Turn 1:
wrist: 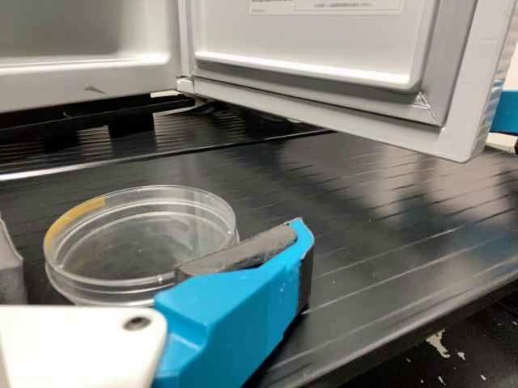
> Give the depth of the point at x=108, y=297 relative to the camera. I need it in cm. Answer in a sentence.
The point at x=108, y=297 has a depth from the camera of 15.1 centimetres.
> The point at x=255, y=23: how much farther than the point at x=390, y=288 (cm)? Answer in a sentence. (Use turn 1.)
The point at x=255, y=23 sits deeper in the scene than the point at x=390, y=288, by 14.9 centimetres.
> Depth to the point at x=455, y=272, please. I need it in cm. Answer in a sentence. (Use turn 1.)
From the lens, the point at x=455, y=272 is about 19.2 centimetres away.
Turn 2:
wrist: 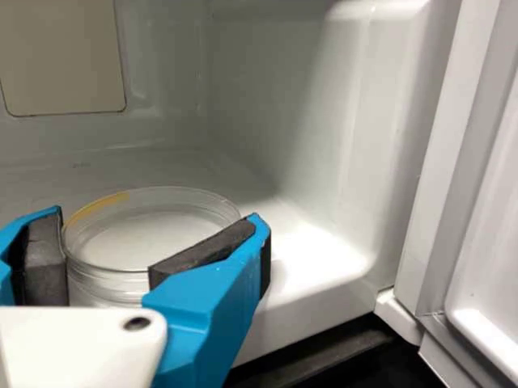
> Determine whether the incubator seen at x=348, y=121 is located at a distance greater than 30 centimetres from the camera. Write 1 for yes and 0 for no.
0
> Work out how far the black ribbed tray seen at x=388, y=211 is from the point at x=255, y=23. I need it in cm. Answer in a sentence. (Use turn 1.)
The 3D distance between the black ribbed tray seen at x=388, y=211 and the point at x=255, y=23 comes to 20.4 centimetres.
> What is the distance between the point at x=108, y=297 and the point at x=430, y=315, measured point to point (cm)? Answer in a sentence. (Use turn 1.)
The distance of the point at x=108, y=297 from the point at x=430, y=315 is about 14.0 centimetres.
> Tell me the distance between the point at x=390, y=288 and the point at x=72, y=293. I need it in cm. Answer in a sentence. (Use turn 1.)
The direct distance between the point at x=390, y=288 and the point at x=72, y=293 works out to 14.6 centimetres.
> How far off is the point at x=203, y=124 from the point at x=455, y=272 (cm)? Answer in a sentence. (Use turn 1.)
Measured in 3D, the distance from the point at x=455, y=272 to the point at x=203, y=124 is 33.4 centimetres.
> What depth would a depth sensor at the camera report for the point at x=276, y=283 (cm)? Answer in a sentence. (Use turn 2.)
The camera sees the point at x=276, y=283 at a depth of 18.7 centimetres.
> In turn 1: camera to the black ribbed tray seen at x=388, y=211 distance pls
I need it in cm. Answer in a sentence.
From where the picture was taken, the black ribbed tray seen at x=388, y=211 is about 25.3 centimetres away.
